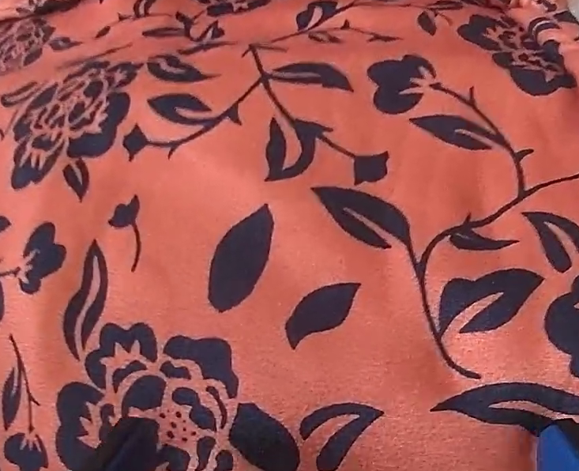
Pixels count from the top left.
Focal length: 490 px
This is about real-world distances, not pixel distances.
| the spot at 455,83 ↔ the spot at 405,39 distance | 37 mm |
| camera depth of the spot at 291,350 | 131 mm |
| the spot at 455,83-the spot at 234,333 closer to camera | the spot at 234,333 |
| shallower of the spot at 365,285 and the spot at 282,111 | the spot at 365,285 |
